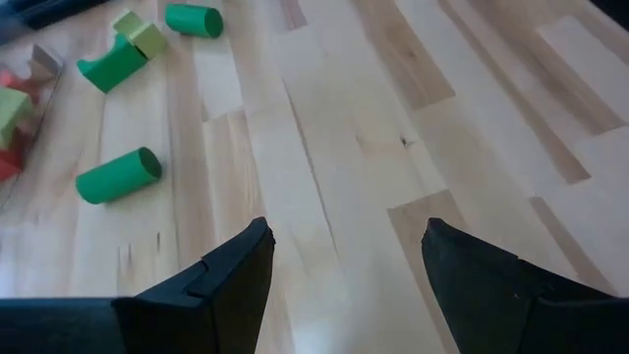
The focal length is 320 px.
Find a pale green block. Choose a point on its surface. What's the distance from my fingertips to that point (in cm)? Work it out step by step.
Where the fingertips would meet: pixel (347, 235), depth ~ 11.0 cm
Pale green block: pixel (147, 38), depth ~ 35.7 cm
Forward = object depth - fingertip depth = 35.7 - 11.0 = 24.7 cm
Right of the fingertips ~ -20.2 cm
Down from the fingertips ~ -17.9 cm
Straight-line distance = sqrt(forward**2 + right**2 + down**2) = sqrt(24.7**2 + (-20.2)**2 + (-17.9)**2) = 36.6 cm
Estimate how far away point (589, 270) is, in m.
0.186
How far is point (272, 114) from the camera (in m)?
0.293
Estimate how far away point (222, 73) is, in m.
0.333
